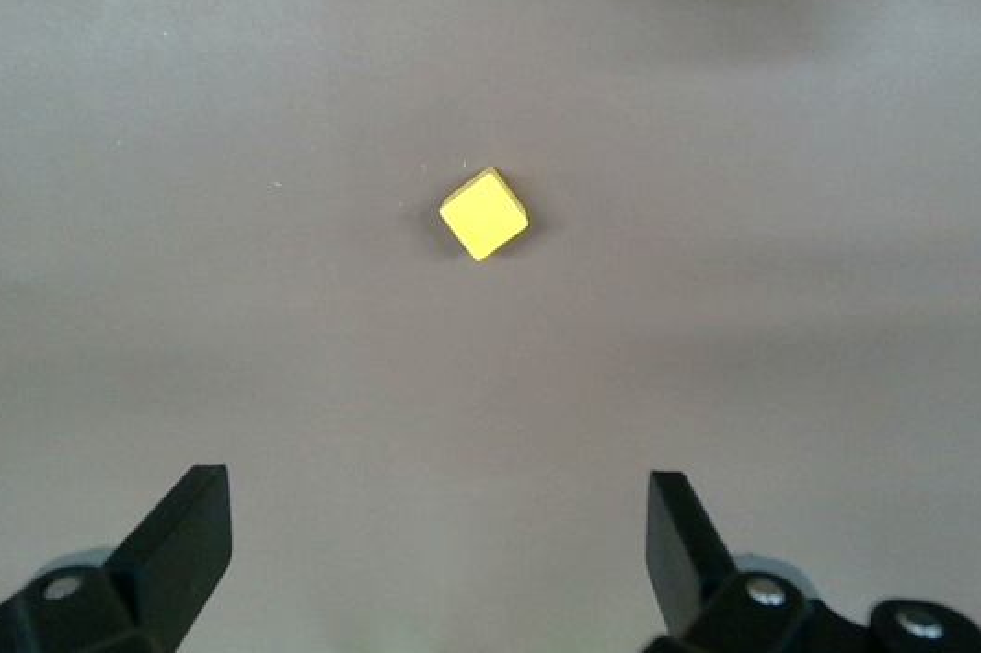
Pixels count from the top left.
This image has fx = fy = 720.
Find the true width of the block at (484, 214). Best guess: 5.5cm.
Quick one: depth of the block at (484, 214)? 52.9cm from the camera.
